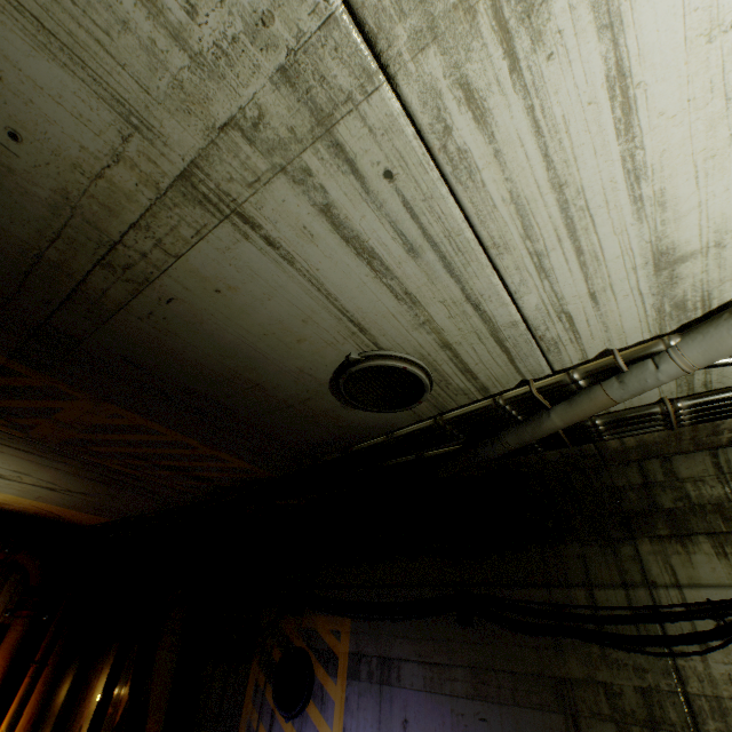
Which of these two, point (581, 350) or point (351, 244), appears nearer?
point (351, 244)

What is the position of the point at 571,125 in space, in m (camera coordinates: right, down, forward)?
(0.86, -1.01, 1.54)

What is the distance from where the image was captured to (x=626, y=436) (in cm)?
341

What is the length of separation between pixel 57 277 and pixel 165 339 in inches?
29.8

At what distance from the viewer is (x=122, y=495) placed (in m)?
6.74

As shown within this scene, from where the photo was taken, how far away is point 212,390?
3492 millimetres

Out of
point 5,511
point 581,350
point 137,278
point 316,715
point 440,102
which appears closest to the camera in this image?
point 440,102

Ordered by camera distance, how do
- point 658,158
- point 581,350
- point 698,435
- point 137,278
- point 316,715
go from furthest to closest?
1. point 316,715
2. point 698,435
3. point 581,350
4. point 137,278
5. point 658,158

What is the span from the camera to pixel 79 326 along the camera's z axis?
9.36ft

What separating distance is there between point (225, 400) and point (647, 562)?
4.73 meters

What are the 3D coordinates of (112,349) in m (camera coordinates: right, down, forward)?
(-2.12, -0.14, 3.07)

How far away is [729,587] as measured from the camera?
347cm

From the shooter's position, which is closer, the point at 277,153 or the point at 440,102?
the point at 440,102

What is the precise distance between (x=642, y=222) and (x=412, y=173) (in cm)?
120

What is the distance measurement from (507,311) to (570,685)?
4066 millimetres

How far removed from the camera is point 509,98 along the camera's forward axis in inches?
58.4

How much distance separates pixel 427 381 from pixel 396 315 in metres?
0.71

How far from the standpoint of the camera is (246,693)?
598cm

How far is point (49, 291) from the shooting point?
101 inches

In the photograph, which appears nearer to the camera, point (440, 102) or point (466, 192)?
point (440, 102)

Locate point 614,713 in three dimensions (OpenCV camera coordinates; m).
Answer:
(2.37, 3.31, 3.49)

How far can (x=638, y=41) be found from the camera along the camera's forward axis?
4.33 feet

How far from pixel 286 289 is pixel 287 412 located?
168 centimetres
